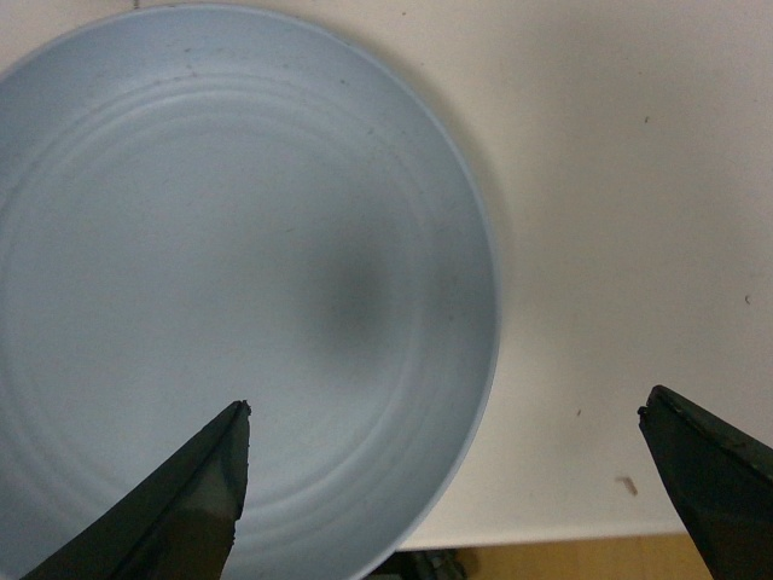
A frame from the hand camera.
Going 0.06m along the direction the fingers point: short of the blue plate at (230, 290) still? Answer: yes
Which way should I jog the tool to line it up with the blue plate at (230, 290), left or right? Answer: Going by the photo, left.
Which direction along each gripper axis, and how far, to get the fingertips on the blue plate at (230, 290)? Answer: Move 0.072m left, 0.027m down and 0.095m forward.
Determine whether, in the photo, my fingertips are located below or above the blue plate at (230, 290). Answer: In the photo, the fingertips are below the blue plate at (230, 290).
